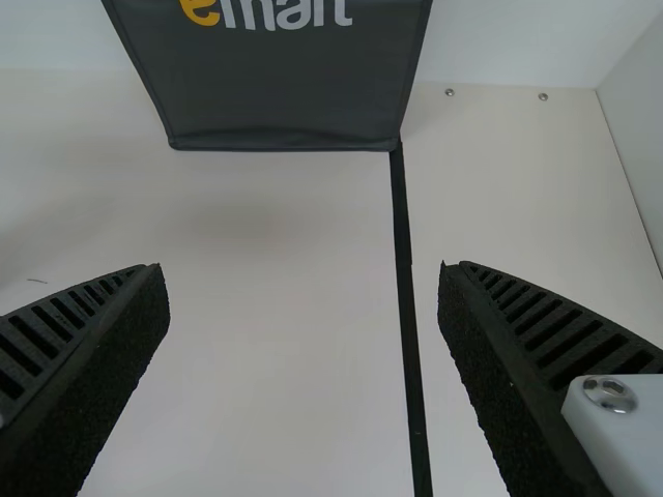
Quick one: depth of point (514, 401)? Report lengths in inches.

2.8

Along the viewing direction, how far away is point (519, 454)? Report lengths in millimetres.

70

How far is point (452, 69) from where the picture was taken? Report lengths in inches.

22.8

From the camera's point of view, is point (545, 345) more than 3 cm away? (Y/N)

Y.

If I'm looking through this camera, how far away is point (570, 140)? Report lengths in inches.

22.2

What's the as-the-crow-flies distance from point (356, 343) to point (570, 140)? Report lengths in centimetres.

41.8

